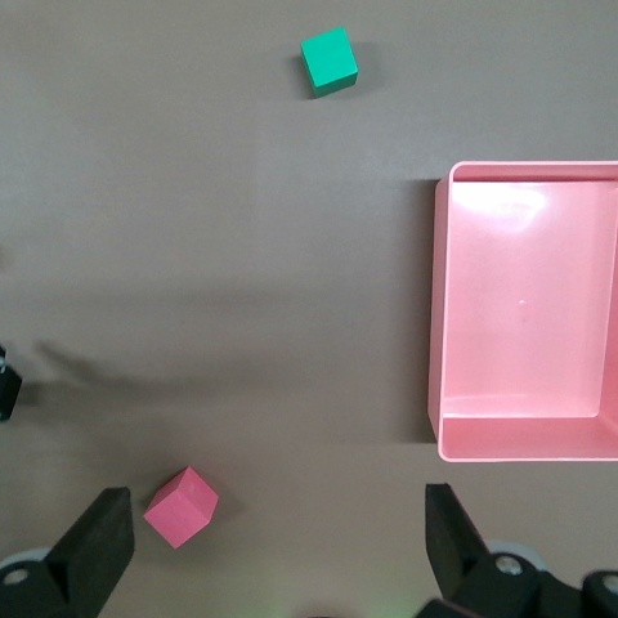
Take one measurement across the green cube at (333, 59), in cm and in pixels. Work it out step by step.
Physical size ≈ 5.2 cm
Endpoints: (306, 69), (352, 54)
Size in the image = √((352 - 306)² + (69 - 54)²) = 48 px
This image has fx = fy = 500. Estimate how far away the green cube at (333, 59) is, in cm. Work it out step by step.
Depth = focal length × physical size / size in the image = 500 × 5.2 / 48 = 54.2 cm
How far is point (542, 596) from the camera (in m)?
0.098
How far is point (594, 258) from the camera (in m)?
0.608
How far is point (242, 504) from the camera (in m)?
0.678
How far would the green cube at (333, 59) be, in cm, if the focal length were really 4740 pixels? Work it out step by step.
Depth = focal length × physical size / size in the image = 4740 × 5.2 / 48 = 513.5 cm
